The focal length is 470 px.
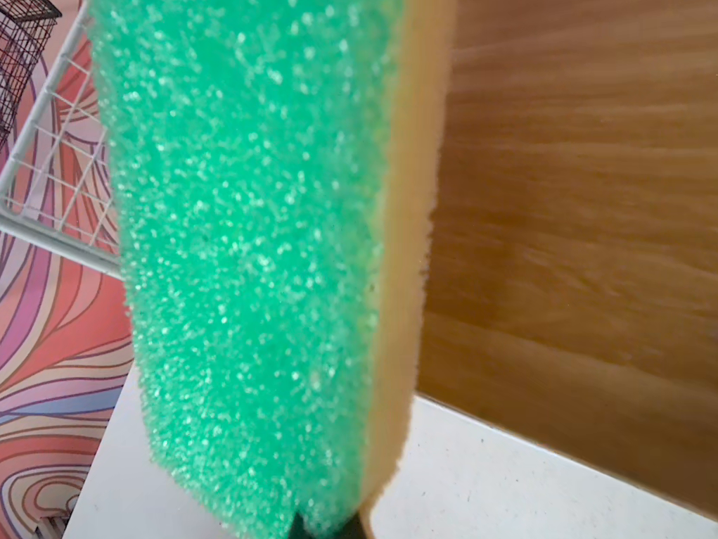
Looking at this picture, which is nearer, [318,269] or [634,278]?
[318,269]

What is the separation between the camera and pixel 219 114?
0.250ft

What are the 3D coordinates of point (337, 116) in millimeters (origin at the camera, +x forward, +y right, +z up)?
(64, -3, 20)

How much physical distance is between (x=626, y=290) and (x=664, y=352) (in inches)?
0.50

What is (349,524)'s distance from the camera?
0.277 ft

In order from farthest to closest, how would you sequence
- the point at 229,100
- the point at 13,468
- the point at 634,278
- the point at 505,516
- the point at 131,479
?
1. the point at 13,468
2. the point at 131,479
3. the point at 505,516
4. the point at 634,278
5. the point at 229,100

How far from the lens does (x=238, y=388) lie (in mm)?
94

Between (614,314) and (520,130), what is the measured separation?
50 mm

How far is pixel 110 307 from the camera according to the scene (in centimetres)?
65.2

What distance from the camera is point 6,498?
59.3 centimetres

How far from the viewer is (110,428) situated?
607 millimetres

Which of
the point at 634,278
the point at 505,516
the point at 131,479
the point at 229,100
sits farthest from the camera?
the point at 131,479

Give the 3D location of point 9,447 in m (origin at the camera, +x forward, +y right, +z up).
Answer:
(0.587, -0.462, -0.219)

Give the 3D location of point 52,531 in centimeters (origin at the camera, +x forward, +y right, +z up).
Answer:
(61.7, -42.1, -33.5)

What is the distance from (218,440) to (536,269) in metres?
0.079

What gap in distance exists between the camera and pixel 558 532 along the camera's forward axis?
31.2 centimetres

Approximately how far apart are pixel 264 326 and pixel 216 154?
3.0 cm

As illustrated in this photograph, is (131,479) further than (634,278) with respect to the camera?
Yes

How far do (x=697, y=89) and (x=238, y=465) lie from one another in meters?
0.121

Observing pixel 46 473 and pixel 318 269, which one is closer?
pixel 318 269

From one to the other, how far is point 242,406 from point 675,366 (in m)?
0.081

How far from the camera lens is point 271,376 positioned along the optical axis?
8.8 centimetres

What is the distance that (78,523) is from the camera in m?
0.581
